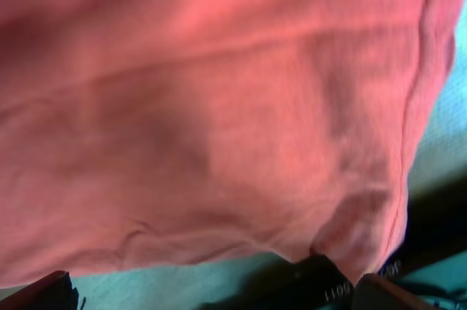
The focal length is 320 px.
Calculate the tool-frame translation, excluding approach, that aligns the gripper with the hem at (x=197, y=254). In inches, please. Left by 0.4 inches, down by 2.3 inches
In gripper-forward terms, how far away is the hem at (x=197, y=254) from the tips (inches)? 3.4 inches
